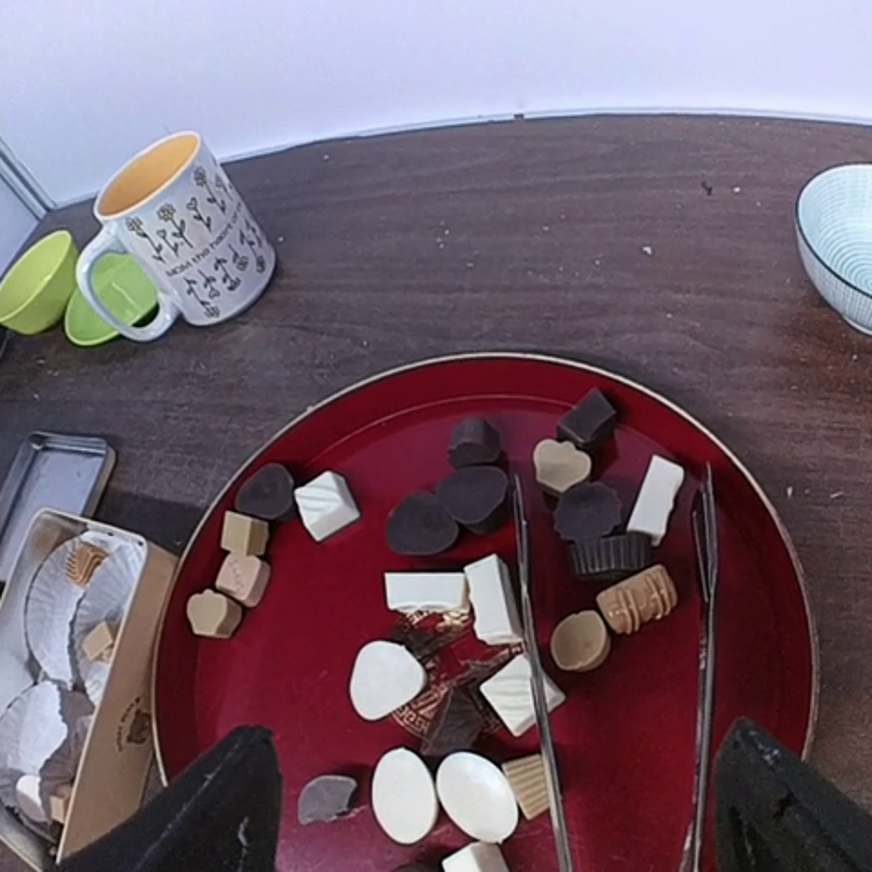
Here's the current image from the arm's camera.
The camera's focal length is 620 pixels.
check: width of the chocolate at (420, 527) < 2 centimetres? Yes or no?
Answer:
No
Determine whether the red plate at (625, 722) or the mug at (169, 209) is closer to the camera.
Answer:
The red plate is in front.
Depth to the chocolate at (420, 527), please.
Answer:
The chocolate at (420, 527) sits about 27.5 centimetres away.
